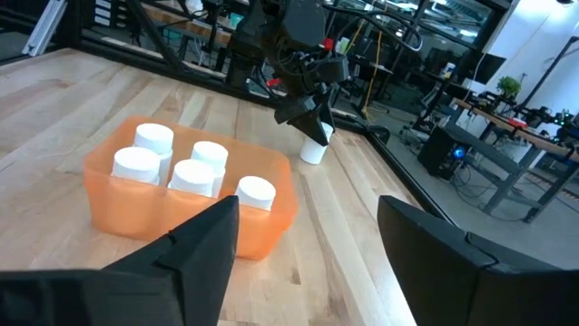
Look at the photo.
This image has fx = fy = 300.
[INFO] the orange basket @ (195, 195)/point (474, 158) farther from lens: point (474, 158)
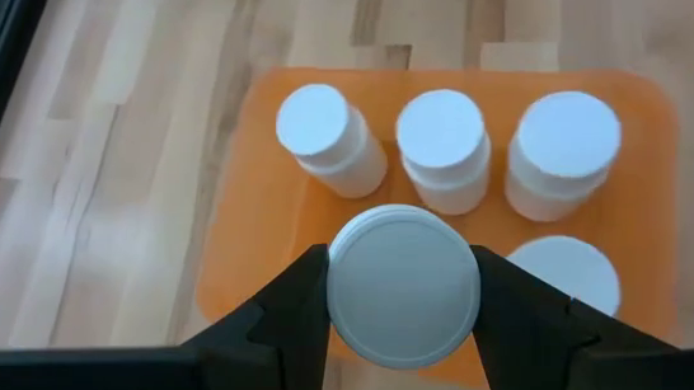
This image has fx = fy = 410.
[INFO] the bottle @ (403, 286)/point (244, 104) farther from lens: point (244, 104)
